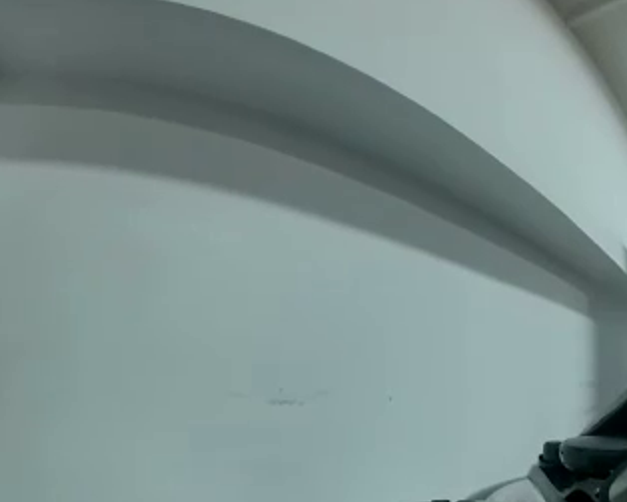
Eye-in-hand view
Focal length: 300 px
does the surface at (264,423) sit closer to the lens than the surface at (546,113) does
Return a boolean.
true

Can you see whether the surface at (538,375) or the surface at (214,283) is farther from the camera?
surface at (538,375)

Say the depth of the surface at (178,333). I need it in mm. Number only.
396

